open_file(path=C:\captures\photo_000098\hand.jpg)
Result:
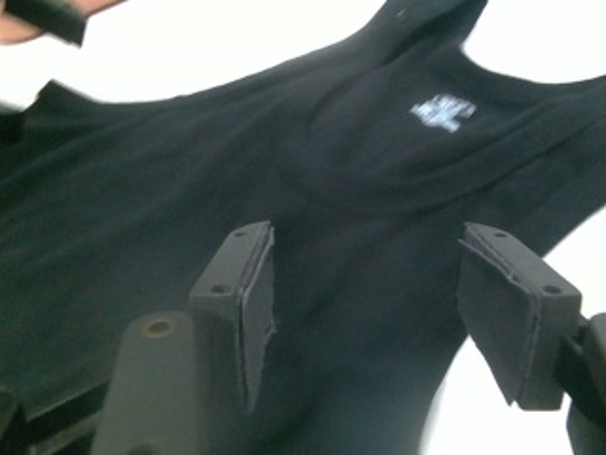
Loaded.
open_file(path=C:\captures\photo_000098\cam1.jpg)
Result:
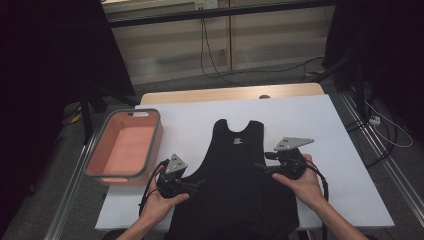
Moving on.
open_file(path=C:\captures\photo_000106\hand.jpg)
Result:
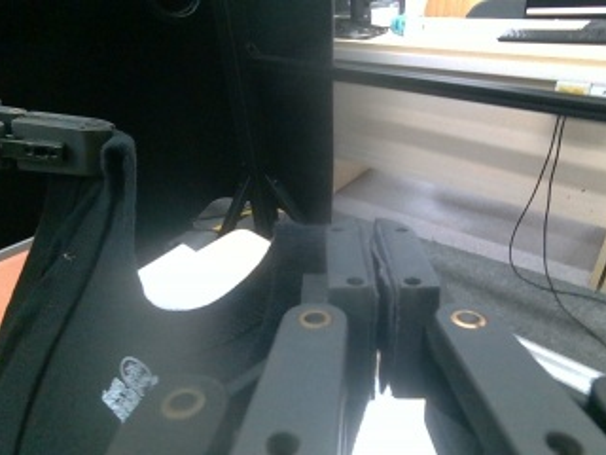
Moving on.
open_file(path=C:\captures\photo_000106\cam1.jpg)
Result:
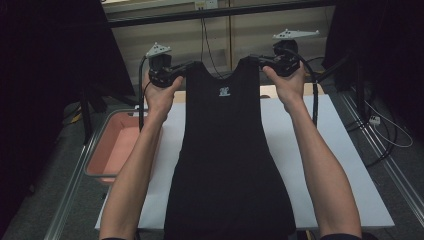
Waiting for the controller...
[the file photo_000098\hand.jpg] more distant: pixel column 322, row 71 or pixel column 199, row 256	pixel column 322, row 71
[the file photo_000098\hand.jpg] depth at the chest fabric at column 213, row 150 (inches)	9
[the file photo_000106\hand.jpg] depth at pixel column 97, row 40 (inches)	48
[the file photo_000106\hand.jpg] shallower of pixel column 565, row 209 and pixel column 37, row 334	pixel column 37, row 334
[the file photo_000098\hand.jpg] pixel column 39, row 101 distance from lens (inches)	11
